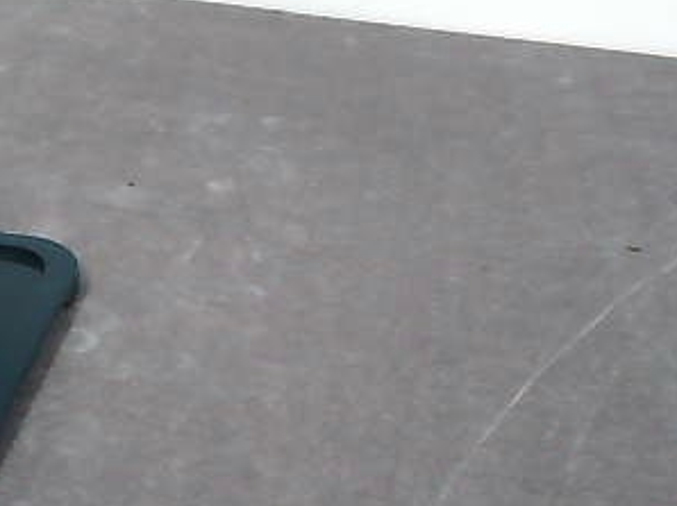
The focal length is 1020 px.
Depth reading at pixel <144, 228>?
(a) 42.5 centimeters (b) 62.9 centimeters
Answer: a
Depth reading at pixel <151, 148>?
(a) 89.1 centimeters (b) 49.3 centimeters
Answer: b
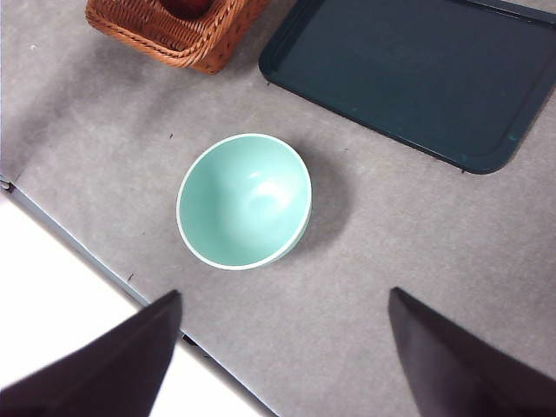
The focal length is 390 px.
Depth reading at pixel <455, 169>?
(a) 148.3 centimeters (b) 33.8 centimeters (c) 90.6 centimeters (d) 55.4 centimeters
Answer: b
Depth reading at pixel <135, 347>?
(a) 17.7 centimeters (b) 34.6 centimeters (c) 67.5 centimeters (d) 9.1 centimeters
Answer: d
